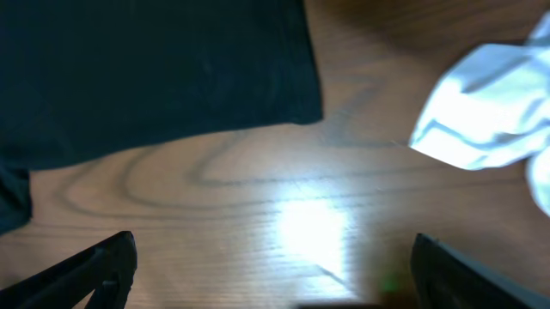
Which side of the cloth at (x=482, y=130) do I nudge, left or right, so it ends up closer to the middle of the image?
right

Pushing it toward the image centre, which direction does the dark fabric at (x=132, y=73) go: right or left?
right

